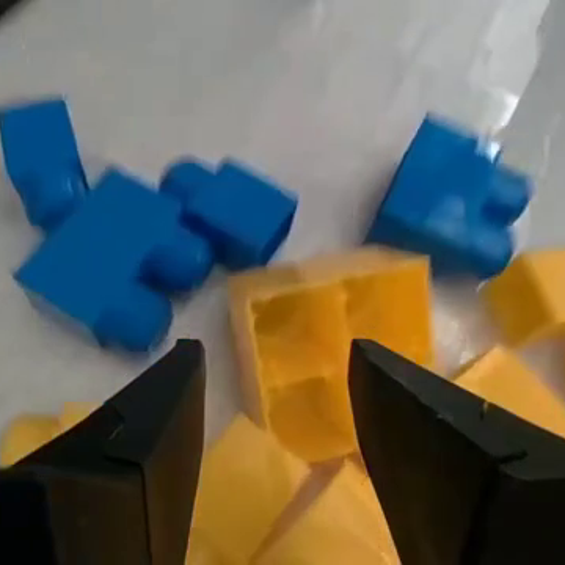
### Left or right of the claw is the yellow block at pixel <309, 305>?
right

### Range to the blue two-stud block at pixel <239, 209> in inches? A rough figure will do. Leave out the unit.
8

